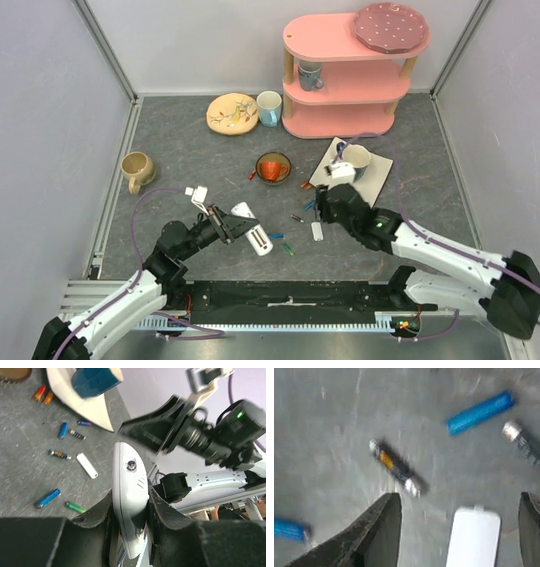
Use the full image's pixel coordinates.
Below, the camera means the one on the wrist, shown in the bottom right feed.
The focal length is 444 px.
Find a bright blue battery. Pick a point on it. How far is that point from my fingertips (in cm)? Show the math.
Where the fingertips would meet: at (457, 504), depth: about 14.9 cm
Bright blue battery: at (480, 412), depth: about 25.7 cm
Ahead = object depth - fingertip depth = 25.7 - 14.9 = 10.8 cm
Right of the fingertips: about 1.2 cm
Down from the fingertips: about -4.0 cm
Total distance = sqrt(ahead^2 + right^2 + down^2) = sqrt(10.8^2 + 1.2^2 + (-4.0)^2) = 11.6 cm
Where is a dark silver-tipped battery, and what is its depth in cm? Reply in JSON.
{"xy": [531, 452], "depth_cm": 25.2}
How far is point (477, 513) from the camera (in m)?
0.260
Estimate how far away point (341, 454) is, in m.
0.278
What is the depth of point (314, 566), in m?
0.089
